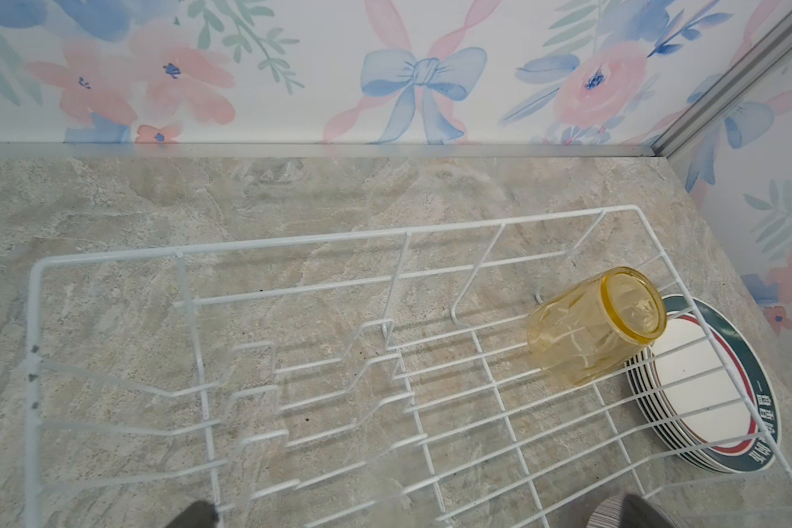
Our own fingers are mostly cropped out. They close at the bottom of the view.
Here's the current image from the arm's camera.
(1) Left or right of the gripper: the dish rack at (308, 380)?
A) right B) left
Solution: B
(2) Does the TCP fall short of the dish rack at (308, 380) after 0.3 metres along its heading?
A) Yes B) No
Solution: B
